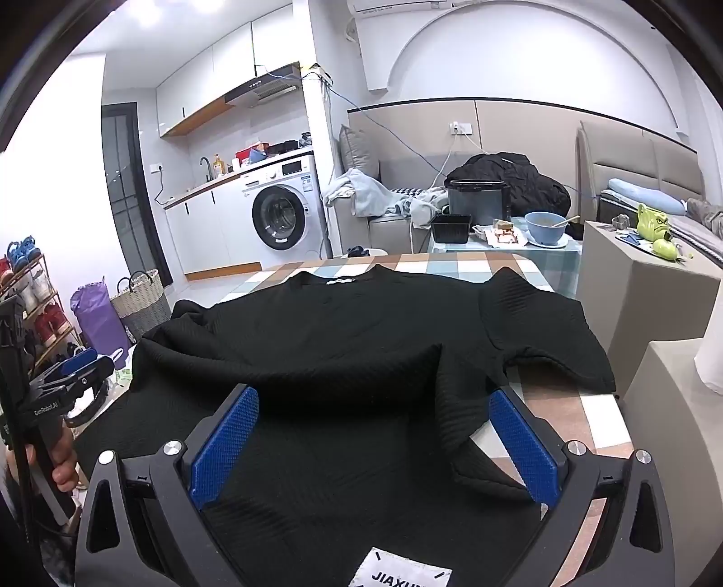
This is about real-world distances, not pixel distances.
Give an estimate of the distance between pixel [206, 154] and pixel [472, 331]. 358.5 centimetres.
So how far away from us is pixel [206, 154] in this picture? 249.3 centimetres.
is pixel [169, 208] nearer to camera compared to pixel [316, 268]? No.
